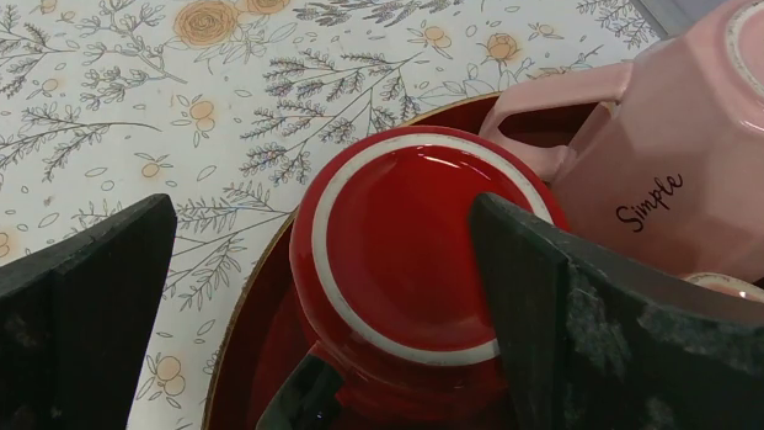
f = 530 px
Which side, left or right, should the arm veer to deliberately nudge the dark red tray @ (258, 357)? left
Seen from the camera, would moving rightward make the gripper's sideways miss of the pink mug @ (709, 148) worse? no
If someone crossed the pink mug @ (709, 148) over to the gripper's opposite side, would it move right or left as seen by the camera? left
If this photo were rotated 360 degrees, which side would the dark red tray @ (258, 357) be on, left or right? left
